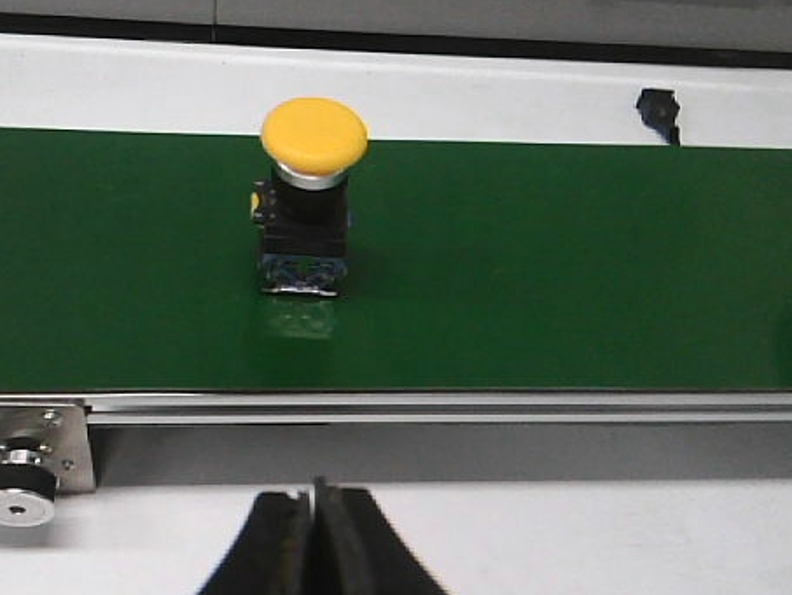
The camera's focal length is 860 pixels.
The true width of the yellow button at (315, 135) is 0.037 m.
Seen from the camera, the yellow button at (315, 135) lies at a depth of 0.300 m.
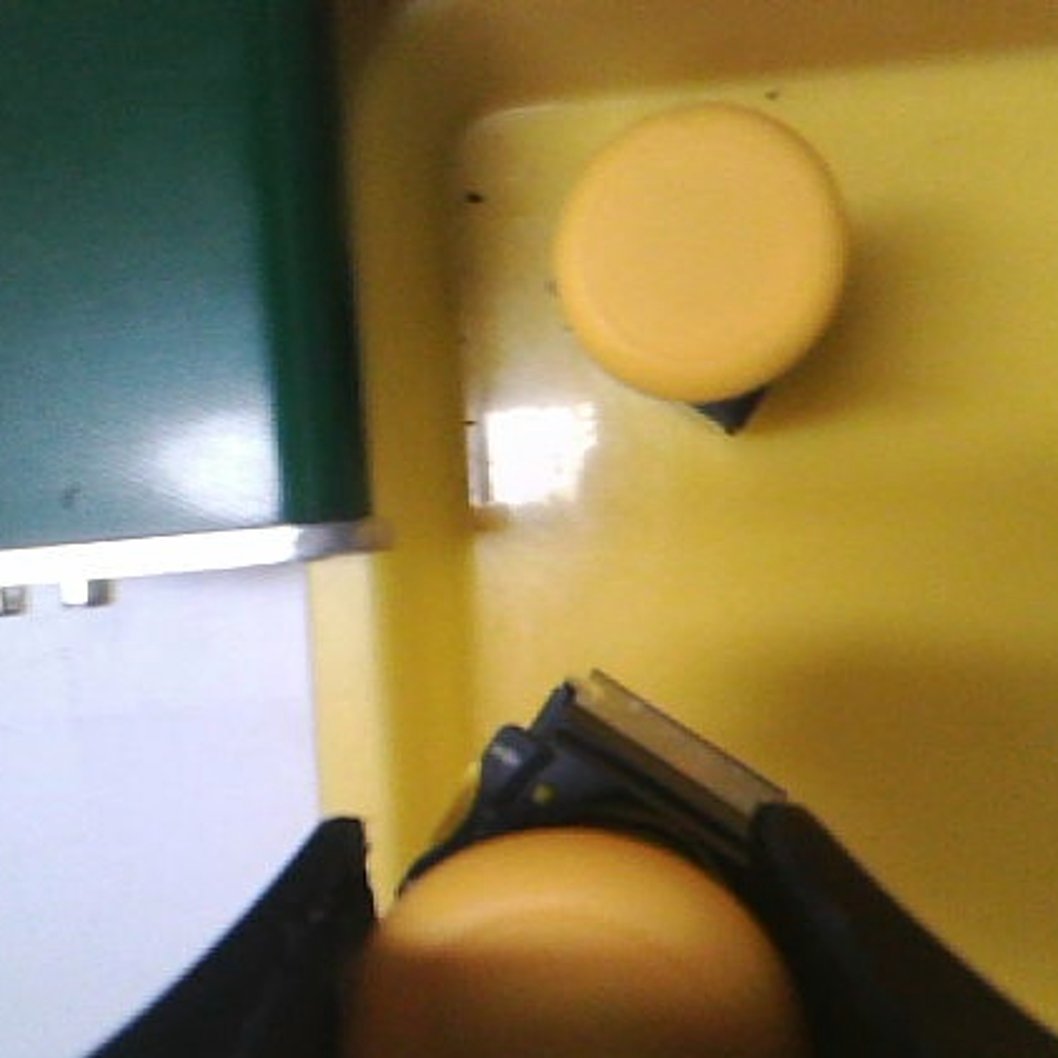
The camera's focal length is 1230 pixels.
Seen from the camera, the yellow button at (700, 249) lies at a depth of 0.162 m.
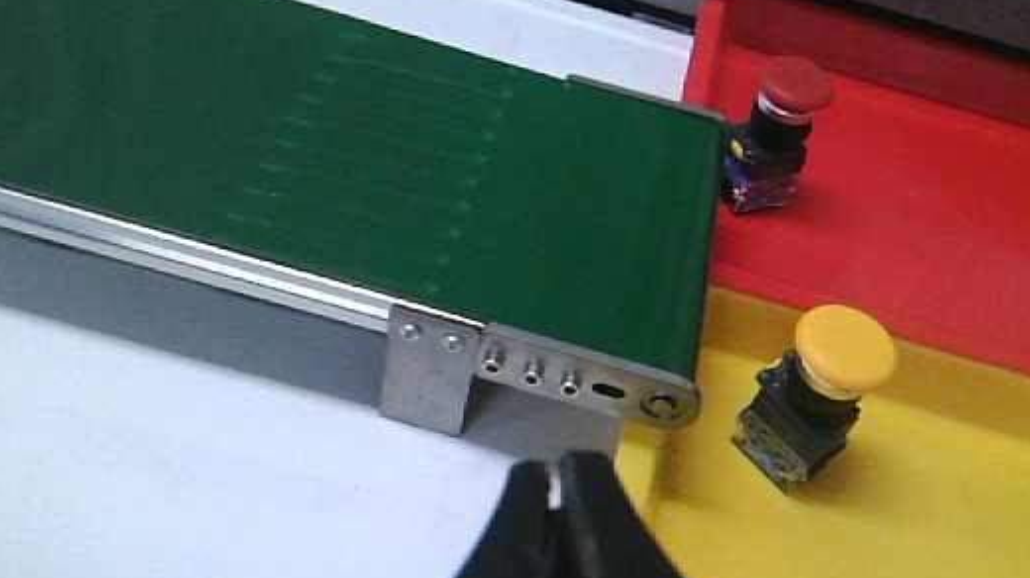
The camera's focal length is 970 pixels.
Seen from the camera, the yellow button at (844, 349) lies at a depth of 0.354 m.
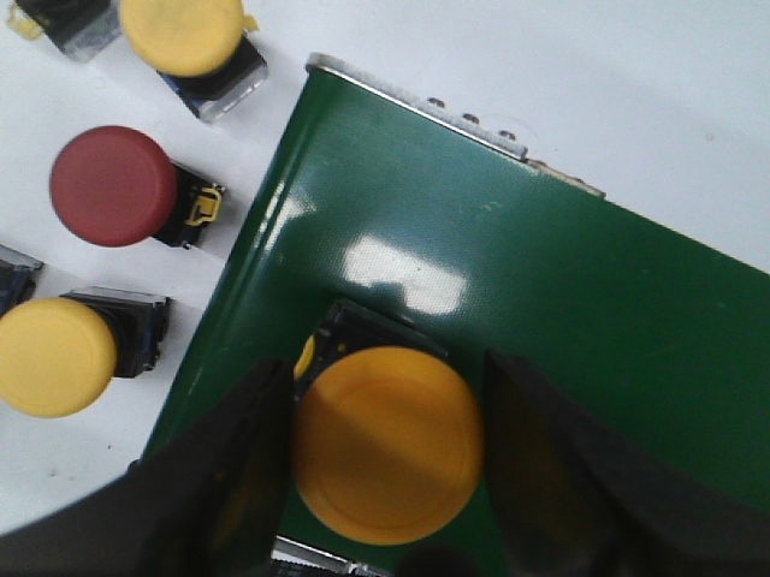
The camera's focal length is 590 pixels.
Seen from the camera, the yellow button at (57, 345) lies at a depth of 0.184 m.
